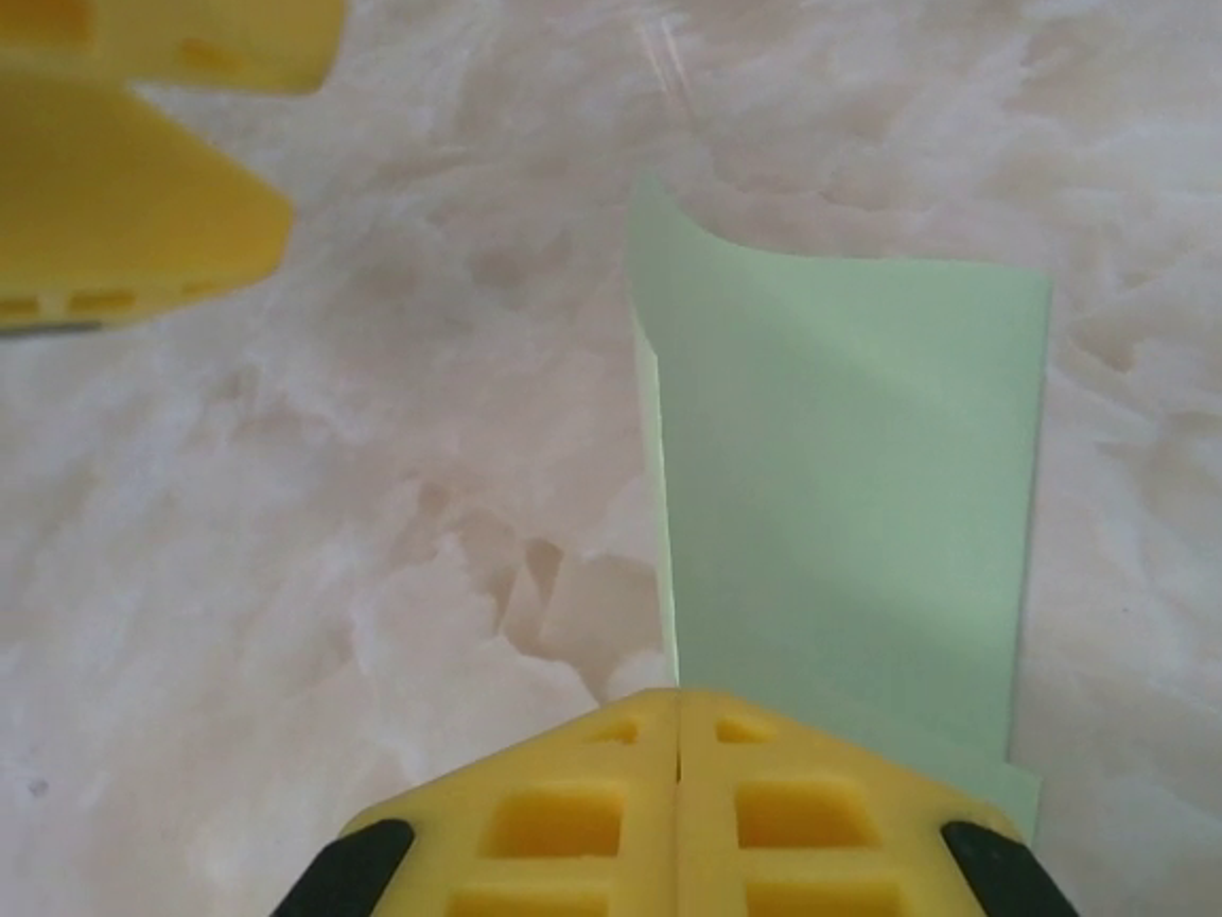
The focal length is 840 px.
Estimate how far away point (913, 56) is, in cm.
22.8
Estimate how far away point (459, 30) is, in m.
0.337
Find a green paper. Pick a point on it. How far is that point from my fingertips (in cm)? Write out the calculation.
Where the fingertips would meet: at (685, 732), depth ≈ 9.3 cm
Green paper: at (841, 406), depth ≈ 16.6 cm
Ahead = object depth - fingertip depth = 16.6 - 9.3 = 7.3 cm
Right of the fingertips ≈ 3.1 cm
Down from the fingertips ≈ -3.7 cm
Total distance = √(ahead² + right² + down²) = √(7.3² + 3.1² + (-3.7)²) = 8.8 cm
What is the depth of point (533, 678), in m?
0.152
